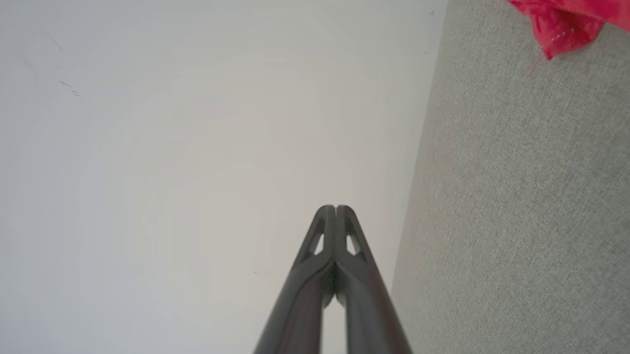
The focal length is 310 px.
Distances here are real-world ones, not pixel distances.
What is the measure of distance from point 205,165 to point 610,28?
1.923ft

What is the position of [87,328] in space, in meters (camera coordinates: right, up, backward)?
(-0.536, -0.359, -0.757)

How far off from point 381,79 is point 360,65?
0.147 feet

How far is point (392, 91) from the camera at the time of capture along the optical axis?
53.5 cm

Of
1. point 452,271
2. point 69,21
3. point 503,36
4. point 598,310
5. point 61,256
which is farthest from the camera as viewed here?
point 61,256

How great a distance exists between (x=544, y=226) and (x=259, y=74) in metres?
0.468

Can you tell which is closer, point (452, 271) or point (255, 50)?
point (452, 271)

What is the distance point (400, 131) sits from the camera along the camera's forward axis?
56.5 cm

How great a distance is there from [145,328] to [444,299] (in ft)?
2.411

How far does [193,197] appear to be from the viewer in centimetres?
62.5

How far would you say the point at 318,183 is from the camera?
611 mm

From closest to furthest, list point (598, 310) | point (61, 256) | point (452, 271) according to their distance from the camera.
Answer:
point (598, 310)
point (452, 271)
point (61, 256)

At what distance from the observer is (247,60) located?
1.704ft

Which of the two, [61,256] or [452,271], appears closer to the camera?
[452,271]

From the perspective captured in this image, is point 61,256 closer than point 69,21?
No

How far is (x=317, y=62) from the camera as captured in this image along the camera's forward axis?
0.519 metres

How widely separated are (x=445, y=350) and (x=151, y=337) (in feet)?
2.401

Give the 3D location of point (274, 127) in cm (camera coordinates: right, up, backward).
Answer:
(-7.2, 9.1, -56.5)

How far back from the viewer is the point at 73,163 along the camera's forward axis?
58.7 centimetres

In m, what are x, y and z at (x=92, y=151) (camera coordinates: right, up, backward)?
(-0.408, 0.047, -0.579)

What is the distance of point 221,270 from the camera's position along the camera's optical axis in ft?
2.300

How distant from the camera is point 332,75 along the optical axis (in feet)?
1.728

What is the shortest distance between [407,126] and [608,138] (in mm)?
434
